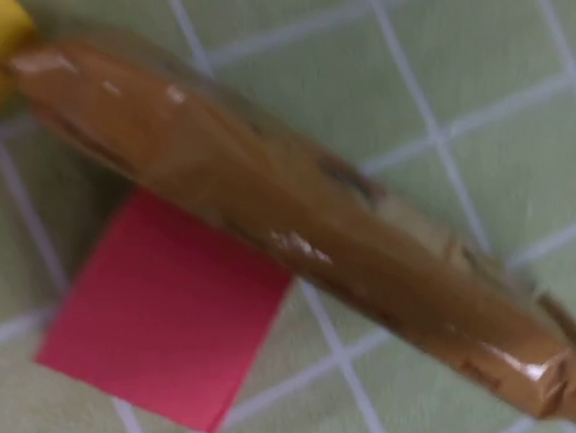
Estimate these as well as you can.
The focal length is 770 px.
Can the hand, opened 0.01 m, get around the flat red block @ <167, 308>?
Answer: No
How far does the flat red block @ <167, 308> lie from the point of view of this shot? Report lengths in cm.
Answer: Roughly 13.8 cm
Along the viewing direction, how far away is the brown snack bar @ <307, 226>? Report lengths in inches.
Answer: Roughly 5.4 in
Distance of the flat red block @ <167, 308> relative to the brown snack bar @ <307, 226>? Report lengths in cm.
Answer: Roughly 2.9 cm
